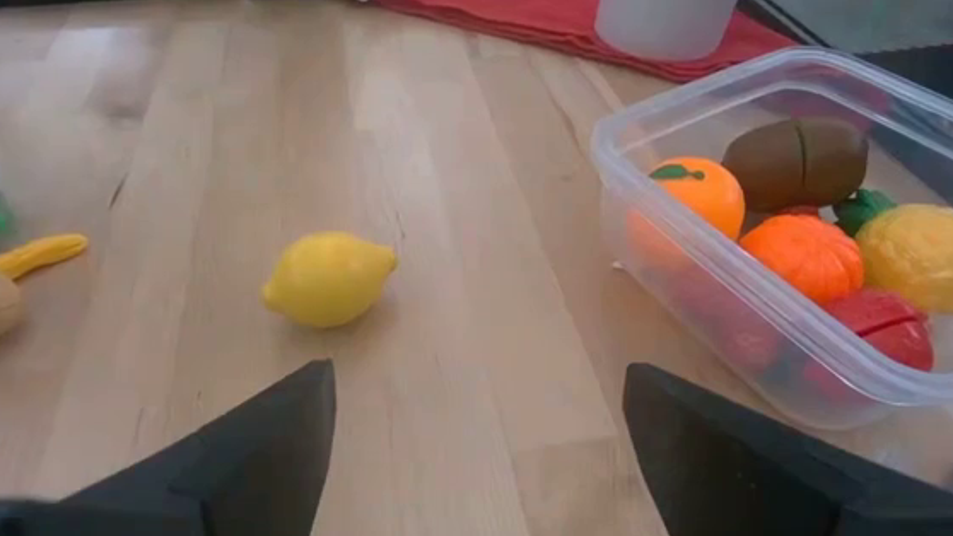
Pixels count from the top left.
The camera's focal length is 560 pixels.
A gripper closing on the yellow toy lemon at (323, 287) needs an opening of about 4.6 cm.
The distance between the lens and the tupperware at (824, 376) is 20.0 cm.
